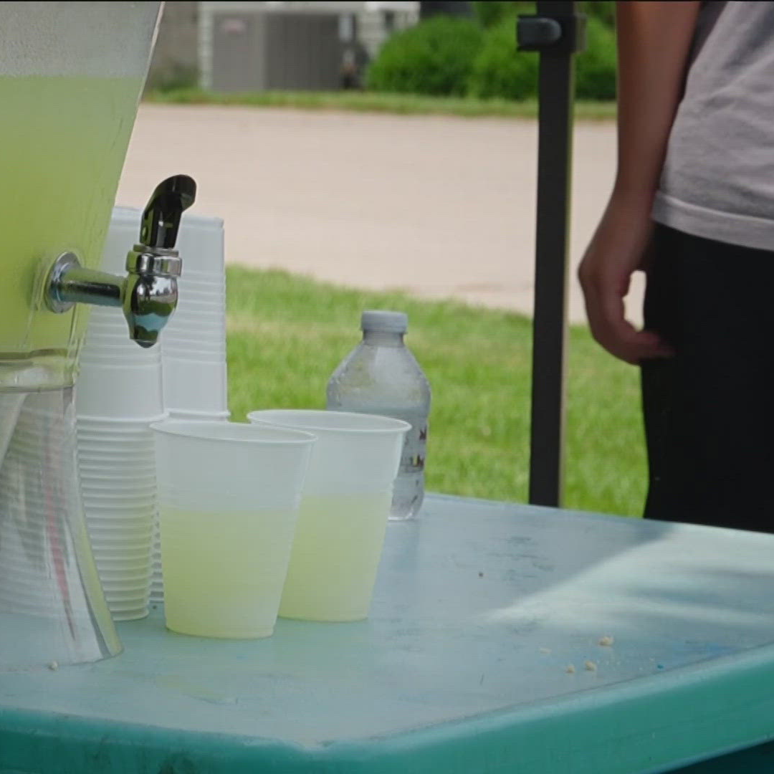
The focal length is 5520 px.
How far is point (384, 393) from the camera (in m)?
2.537
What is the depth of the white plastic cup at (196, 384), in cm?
227.5
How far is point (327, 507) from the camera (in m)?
2.235
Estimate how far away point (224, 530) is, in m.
2.184
